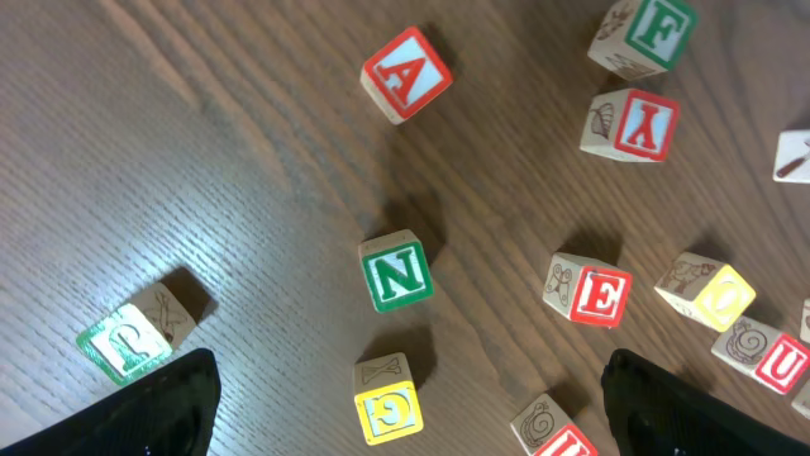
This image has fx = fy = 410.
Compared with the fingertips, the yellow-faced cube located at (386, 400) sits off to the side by 0.010 metres to the left.
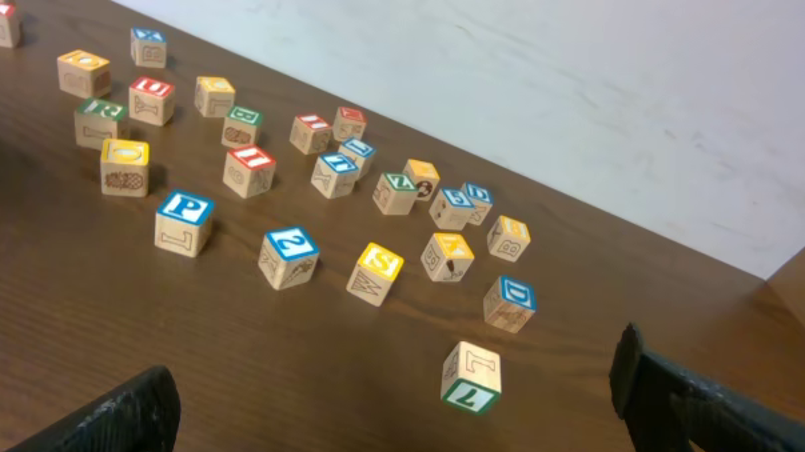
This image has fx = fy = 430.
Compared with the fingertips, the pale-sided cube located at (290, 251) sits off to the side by 0.067 metres to the left.
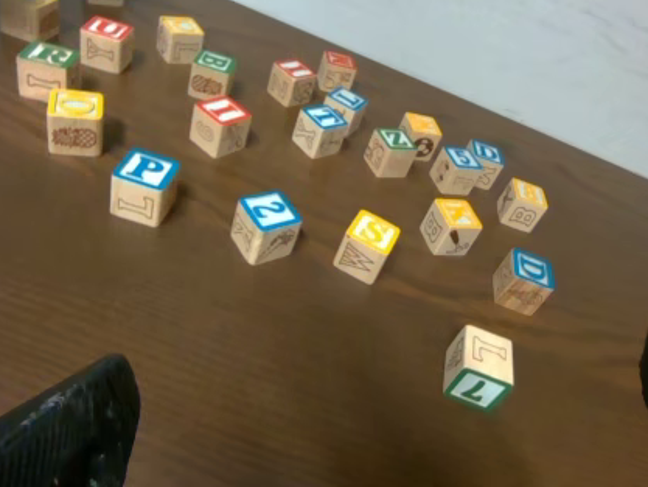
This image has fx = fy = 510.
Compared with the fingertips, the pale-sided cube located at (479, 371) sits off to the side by 0.053 metres to the right.
